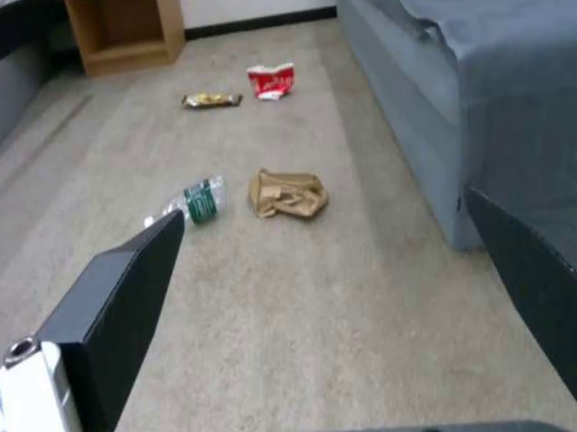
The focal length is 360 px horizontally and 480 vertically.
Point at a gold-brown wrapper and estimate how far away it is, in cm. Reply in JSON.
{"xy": [193, 100], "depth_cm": 123.6}
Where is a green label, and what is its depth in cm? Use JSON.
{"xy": [198, 196], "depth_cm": 74.0}
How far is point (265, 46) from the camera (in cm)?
167.0
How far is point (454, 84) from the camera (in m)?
0.51
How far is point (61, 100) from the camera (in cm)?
146.6
